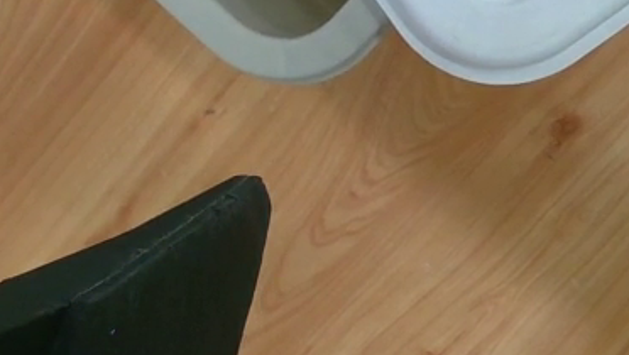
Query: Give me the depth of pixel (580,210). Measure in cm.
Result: The camera is 33.5 centimeters from pixel (580,210).
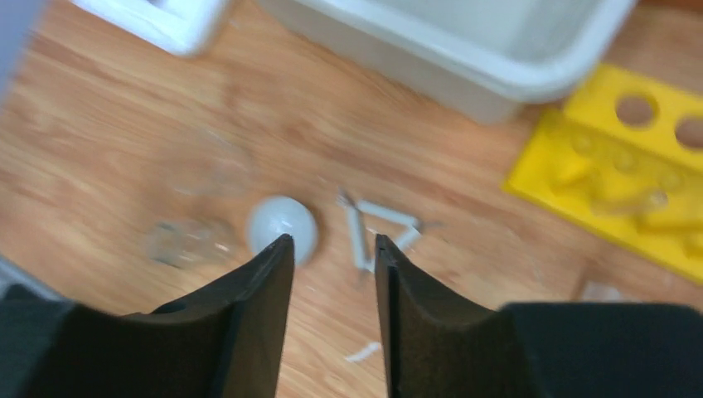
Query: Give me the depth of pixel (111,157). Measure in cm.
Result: The camera is 40.1 centimeters from pixel (111,157).
